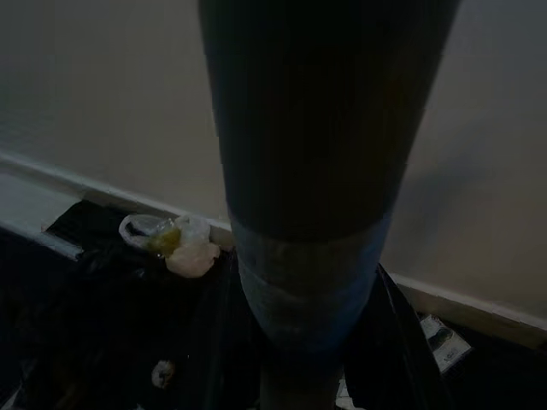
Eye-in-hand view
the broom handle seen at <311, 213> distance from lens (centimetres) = 5.3
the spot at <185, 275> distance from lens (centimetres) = 75.8
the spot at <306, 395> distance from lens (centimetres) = 7.8
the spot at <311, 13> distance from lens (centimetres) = 3.9
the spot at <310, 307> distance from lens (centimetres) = 6.0
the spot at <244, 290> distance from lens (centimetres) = 6.6
